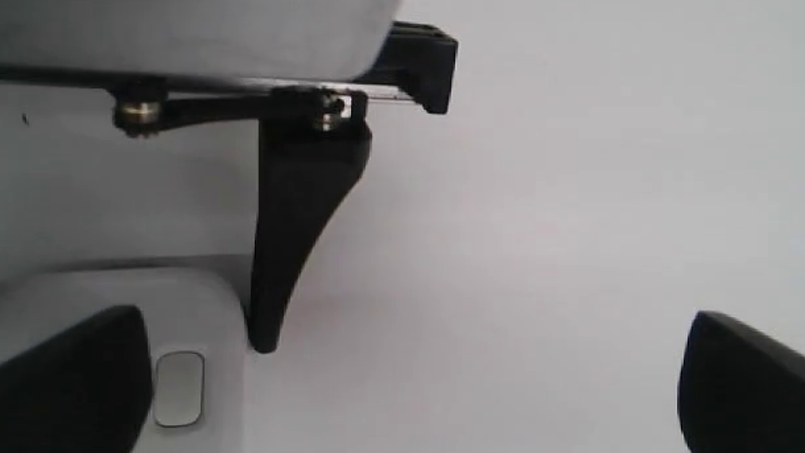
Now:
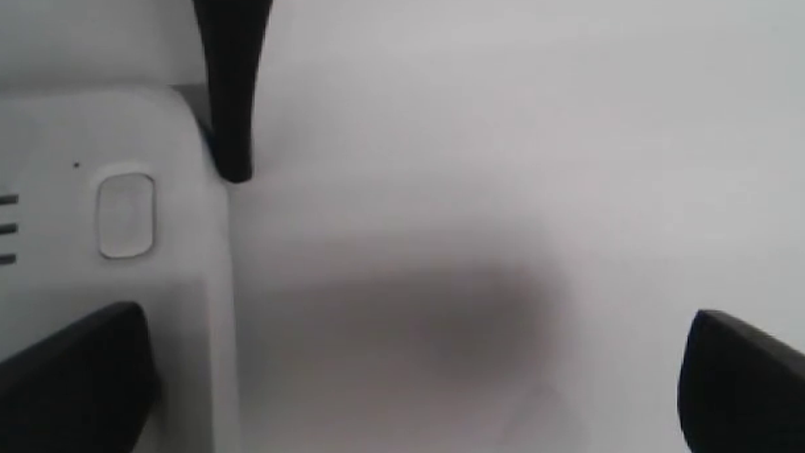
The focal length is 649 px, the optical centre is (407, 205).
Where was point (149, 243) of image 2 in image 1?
[198, 413]
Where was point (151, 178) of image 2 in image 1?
[201, 356]
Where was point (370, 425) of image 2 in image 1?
out of view
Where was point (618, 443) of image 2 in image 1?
out of view
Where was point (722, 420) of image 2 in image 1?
on the gripper
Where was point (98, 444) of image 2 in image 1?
on the gripper
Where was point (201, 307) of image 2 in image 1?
out of view
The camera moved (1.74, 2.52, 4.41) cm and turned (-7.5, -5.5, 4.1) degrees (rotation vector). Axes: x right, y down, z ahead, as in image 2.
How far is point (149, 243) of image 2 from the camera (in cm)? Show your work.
Same point in image 1: (198, 413)
Lens distortion: small
Without the rotation = (198, 413) rotated by (7.5, 5.5, -4.1) degrees = (282, 330)
Disparity in x = 282 - 149 = 133 px
Pixels from centre = 282 - 407 = -125 px
Depth = (focal length * move right - pixels from centre * move ahead) / disparity = (649 * 1.74 - (-125) * 4.41) / 133 = (1129.26 - (-551.25)) / 133 = 1680.51 / 133 = 12.6 cm
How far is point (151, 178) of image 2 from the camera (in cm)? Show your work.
Same point in image 1: (201, 356)
Lens distortion: small
Without the rotation = (201, 356) rotated by (7.5, 5.5, -4.1) degrees = (279, 277)
Disparity in x = 279 - 151 = 128 px
Pixels from centre = 279 - 407 = -128 px
Depth = (focal length * move right - pixels from centre * move ahead) / disparity = (649 * 1.74 - (-128) * 4.41) / 128 = (1129.26 - (-564.48)) / 128 = 1693.74 / 128 = 13.2 cm
